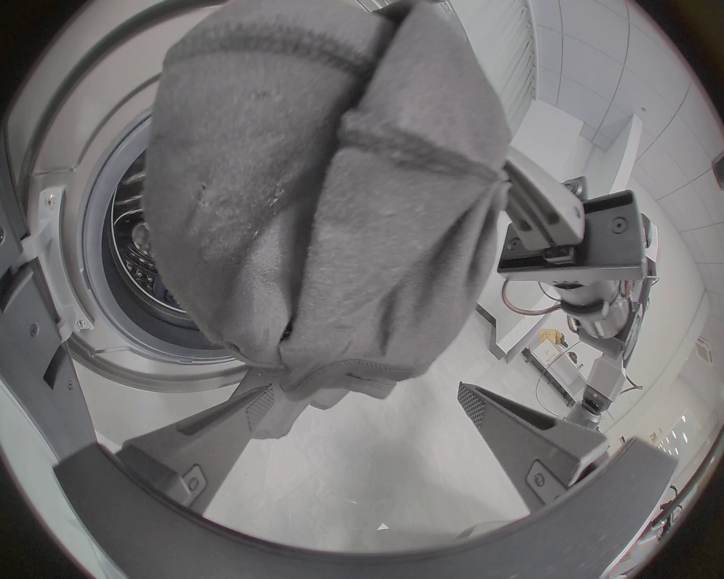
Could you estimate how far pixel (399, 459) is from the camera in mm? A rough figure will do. 493mm
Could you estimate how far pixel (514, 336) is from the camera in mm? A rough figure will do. 1405mm
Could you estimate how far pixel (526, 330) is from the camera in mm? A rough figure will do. 1344mm
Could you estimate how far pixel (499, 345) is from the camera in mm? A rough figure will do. 1480mm
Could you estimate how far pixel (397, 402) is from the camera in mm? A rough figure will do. 692mm
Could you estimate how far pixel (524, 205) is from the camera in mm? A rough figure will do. 80mm
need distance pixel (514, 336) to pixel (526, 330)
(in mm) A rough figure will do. 119mm
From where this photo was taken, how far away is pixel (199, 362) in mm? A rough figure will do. 202mm
